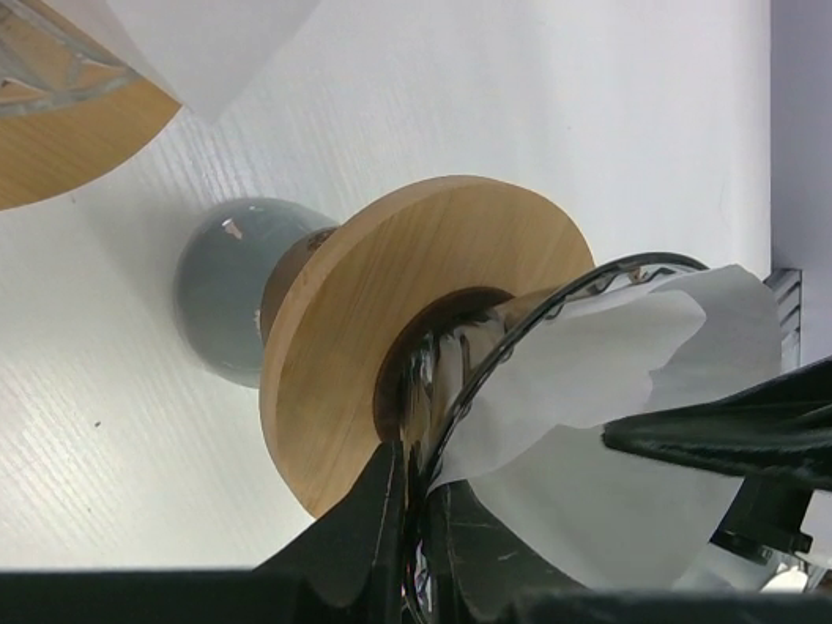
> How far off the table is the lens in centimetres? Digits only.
28
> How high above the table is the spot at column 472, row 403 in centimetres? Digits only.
20
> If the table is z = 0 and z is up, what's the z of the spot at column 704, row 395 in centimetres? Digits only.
21
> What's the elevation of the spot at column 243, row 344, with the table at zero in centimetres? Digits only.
0
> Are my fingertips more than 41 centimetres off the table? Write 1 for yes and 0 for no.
0
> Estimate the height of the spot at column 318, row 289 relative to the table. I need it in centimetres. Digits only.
15
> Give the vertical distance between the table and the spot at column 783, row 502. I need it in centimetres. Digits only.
14
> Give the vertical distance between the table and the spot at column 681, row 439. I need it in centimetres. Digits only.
22
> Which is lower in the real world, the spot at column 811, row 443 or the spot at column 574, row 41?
spot at column 574, row 41
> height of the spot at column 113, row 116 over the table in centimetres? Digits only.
14
